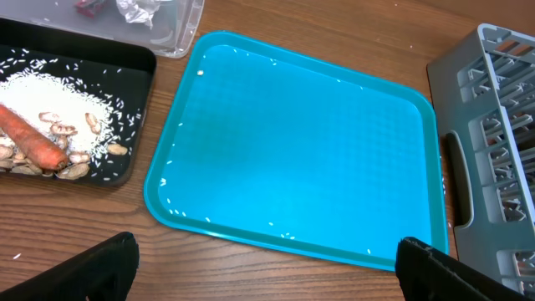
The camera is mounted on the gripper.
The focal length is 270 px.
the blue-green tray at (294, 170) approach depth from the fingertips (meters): 0.257
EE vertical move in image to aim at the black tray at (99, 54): up
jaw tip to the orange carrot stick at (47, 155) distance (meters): 0.298
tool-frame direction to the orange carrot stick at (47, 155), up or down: down
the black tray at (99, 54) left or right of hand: left
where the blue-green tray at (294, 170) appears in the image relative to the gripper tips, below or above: above
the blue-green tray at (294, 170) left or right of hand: right
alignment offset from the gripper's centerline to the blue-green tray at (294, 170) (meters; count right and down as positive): [0.036, 0.119]
